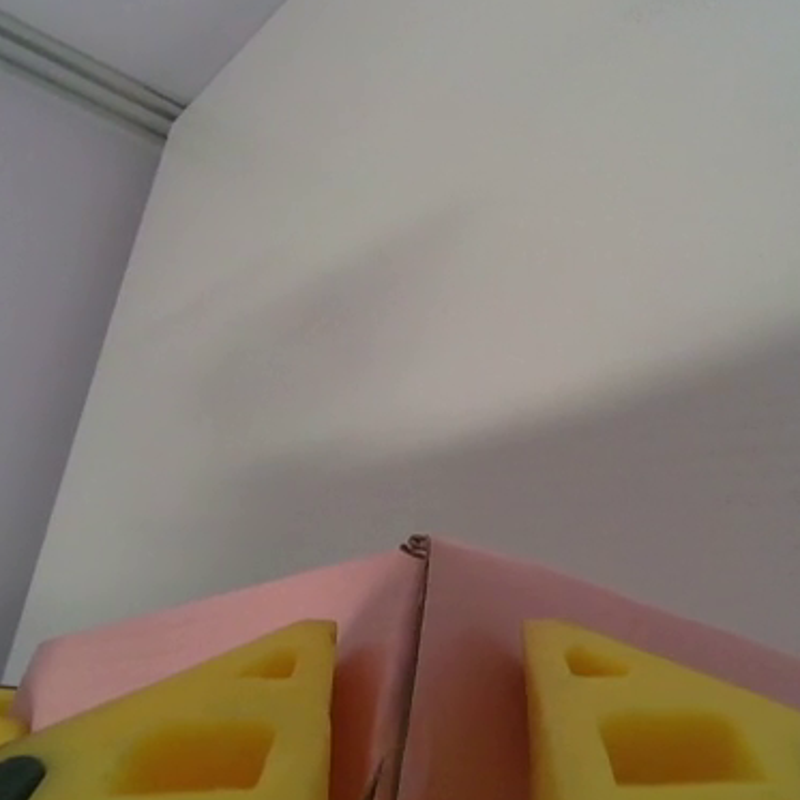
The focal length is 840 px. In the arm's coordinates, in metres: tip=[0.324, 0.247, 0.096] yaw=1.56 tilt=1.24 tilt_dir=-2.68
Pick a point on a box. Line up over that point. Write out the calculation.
Box: at (481, 601)
Going straight down, the gripper lands at: (437, 660)
Error right in the picture: about 0.008 m
Error up in the picture: about 0.005 m
Picture right, in the arm's axes = (cos(yaw), sin(yaw)) = (cos(1.56), sin(1.56)) = (0.011, 1.000)
Picture up, in the arm's axes = (-sin(yaw), cos(yaw)) = (-1.000, 0.011)
Move = error right * picture right + error up * picture up = 0.008 * (0.011, 1.000) + 0.005 * (-1.000, 0.011) = (-0.005, 0.008) m
New position = tip + move = (0.324, 0.247) + (-0.005, 0.008) = (0.319, 0.255) m
Length of the move = sqrt((-0.005)^2 + 0.008^2) = 0.009 m
Lined up to begin with (within 0.02 m)? 0.009 < 0.02, so yes
